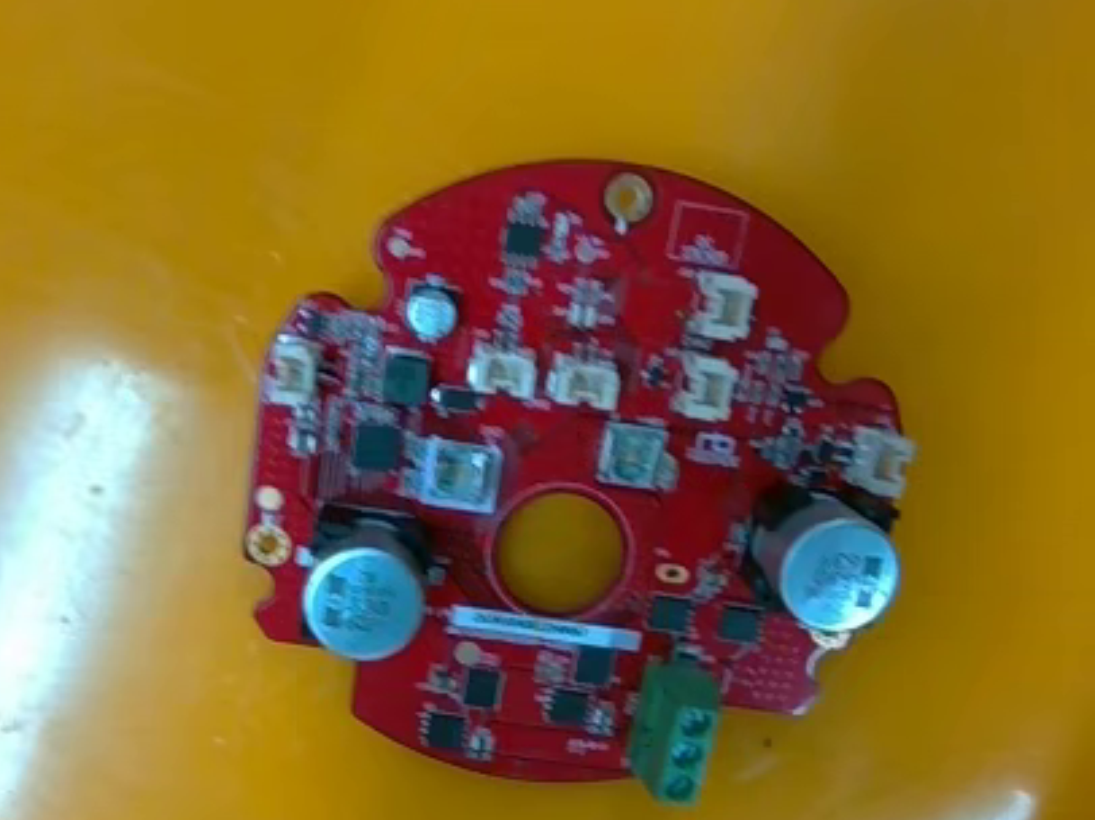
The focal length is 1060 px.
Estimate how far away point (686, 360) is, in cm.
14.2
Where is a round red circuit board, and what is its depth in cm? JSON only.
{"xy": [573, 484], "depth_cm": 15.0}
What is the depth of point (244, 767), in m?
0.166
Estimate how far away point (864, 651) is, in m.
0.164
